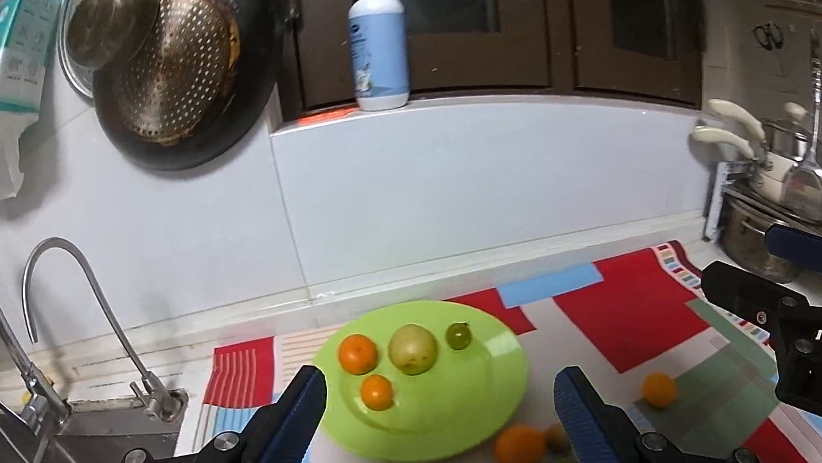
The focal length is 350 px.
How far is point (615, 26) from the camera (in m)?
0.403
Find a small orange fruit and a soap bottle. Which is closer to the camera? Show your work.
Small orange fruit: pixel (356, 352), depth: about 33.9 cm
Soap bottle: pixel (378, 15), depth: about 28.5 cm
Depths: 28.5 < 33.9
Closer to the camera: soap bottle
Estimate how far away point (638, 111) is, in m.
0.413
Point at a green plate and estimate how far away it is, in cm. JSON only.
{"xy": [448, 409], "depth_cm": 30.8}
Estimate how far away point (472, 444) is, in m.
0.259
